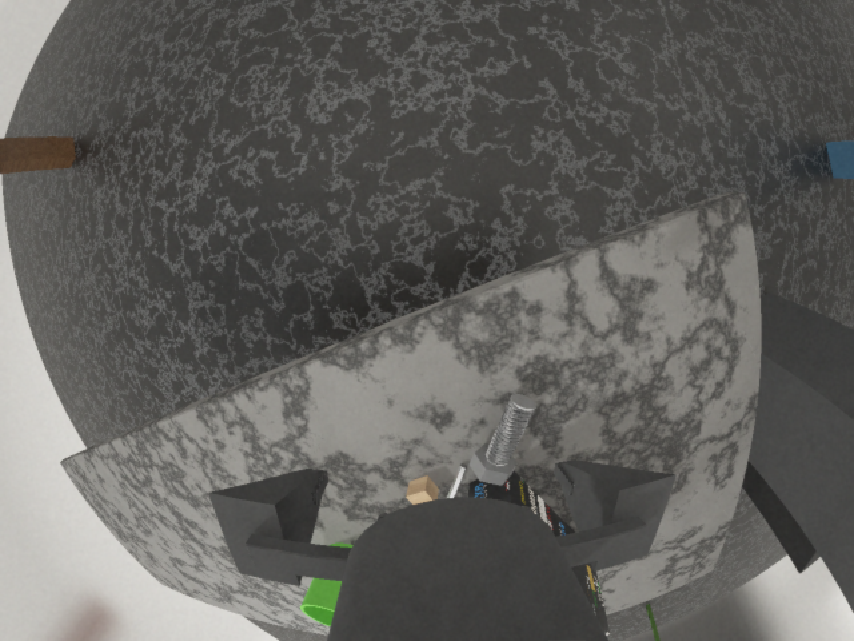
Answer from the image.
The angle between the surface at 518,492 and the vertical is 0°.
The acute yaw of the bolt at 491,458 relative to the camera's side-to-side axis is 76°.
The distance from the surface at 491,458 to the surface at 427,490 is 7 centimetres.
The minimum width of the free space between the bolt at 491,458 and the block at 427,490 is 5 centimetres.
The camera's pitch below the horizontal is 71°.
